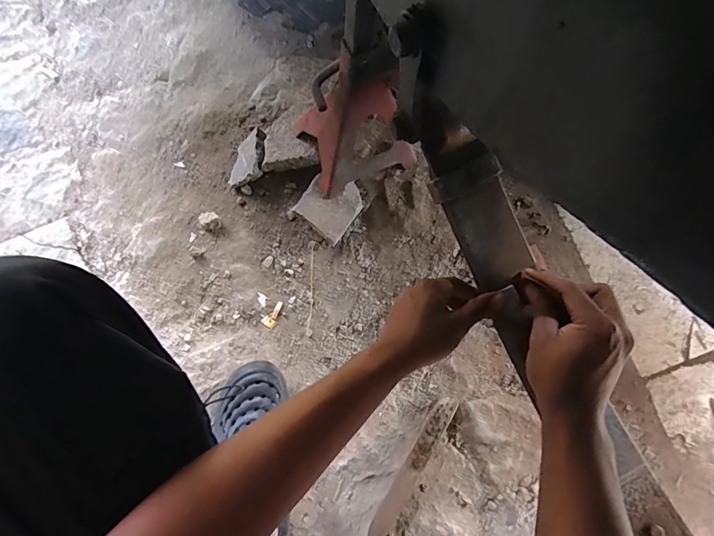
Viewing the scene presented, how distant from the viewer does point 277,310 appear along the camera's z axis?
71.3cm

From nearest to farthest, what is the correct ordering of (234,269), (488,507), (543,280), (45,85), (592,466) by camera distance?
(592,466), (543,280), (488,507), (234,269), (45,85)

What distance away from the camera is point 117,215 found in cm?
77.3

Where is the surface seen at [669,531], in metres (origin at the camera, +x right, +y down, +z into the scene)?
(0.296, 0.250, 0.393)

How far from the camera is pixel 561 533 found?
0.309 m

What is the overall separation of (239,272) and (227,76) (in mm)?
424

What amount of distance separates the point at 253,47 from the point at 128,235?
0.462 meters

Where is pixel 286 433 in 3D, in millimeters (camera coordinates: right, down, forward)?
(-56, 130, 328)

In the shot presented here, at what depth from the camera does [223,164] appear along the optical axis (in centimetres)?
79.4

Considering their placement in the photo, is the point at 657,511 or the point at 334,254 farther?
the point at 334,254

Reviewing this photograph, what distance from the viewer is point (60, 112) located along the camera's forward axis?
824 mm

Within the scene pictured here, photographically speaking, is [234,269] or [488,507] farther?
[234,269]

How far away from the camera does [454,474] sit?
0.625m

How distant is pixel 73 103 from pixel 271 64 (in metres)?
0.403

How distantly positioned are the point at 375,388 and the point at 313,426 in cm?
6.3

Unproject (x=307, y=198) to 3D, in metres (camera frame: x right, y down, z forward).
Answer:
(-0.087, -0.122, 0.731)

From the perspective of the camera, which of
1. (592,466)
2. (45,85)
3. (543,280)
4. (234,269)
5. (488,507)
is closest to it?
(592,466)

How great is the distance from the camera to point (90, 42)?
0.867 metres

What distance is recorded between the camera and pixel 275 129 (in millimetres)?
764

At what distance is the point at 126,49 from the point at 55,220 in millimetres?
394

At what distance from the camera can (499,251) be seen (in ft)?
1.416

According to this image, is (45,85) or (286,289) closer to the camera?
(286,289)

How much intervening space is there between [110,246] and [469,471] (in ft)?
2.345
